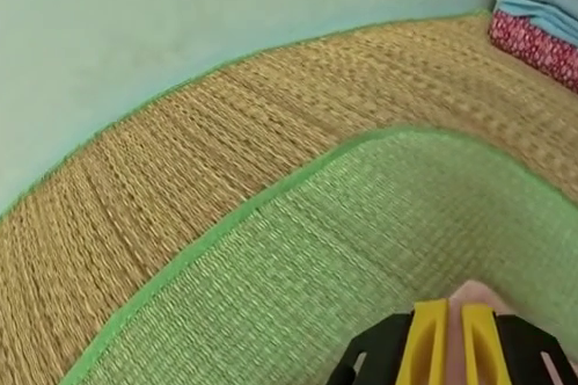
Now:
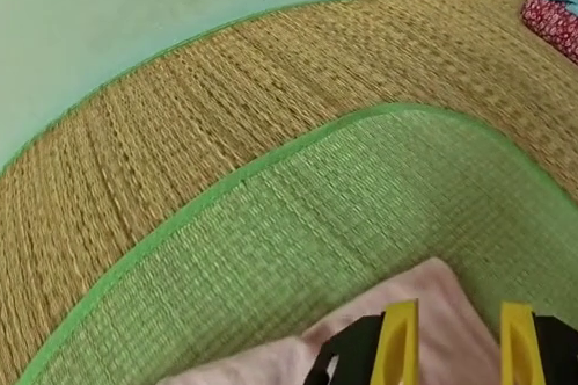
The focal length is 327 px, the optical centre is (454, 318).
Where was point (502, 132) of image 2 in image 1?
[493, 144]
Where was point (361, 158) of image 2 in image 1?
[369, 178]
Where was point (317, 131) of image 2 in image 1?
[322, 158]
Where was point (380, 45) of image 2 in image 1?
[365, 76]
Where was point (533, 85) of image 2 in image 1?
[512, 98]
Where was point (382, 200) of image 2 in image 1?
[395, 214]
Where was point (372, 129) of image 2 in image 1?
[374, 151]
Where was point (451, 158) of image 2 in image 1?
[451, 171]
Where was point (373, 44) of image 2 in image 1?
[358, 76]
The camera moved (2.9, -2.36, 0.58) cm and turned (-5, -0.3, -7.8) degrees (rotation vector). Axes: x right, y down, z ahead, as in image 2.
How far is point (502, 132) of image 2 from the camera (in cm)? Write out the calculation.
In image 1: (493, 144)
Lens distortion: too large to triangulate
Depth by eye ≈ 40.0 cm
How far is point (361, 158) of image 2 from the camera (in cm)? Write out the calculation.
In image 1: (369, 178)
Lens distortion: too large to triangulate
Depth by eye ≈ 30.9 cm
